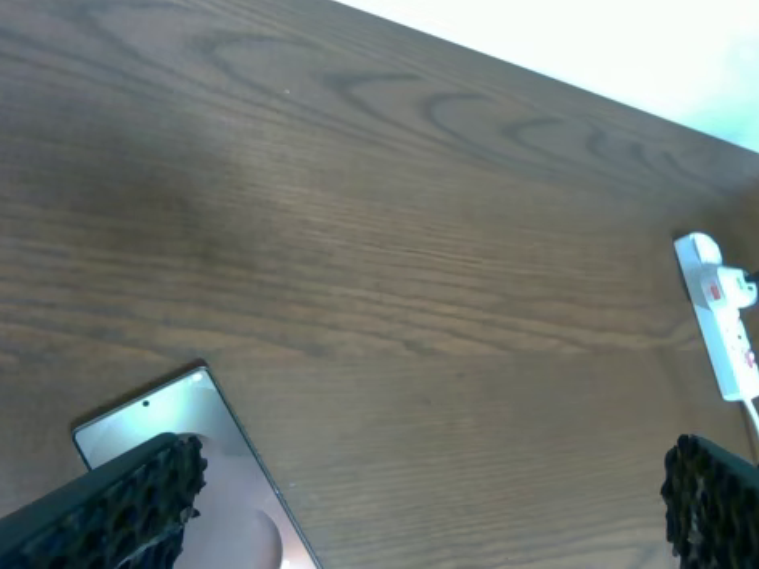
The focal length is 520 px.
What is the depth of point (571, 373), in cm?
49.3
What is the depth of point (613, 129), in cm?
69.4
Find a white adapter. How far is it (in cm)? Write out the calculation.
Position in the image: (722, 293)
Opposite edges: (704, 234), (757, 396)
Apparent size = sqrt((757 - 704)^2 + (396 - 234)^2) = 170 px
Physical size: about 20.2 cm
Depth = focal length * physical size / apparent size = 520 * 20.2 / 170 = 61.8 cm
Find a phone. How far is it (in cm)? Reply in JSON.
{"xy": [243, 534], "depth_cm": 30.0}
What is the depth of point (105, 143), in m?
0.346
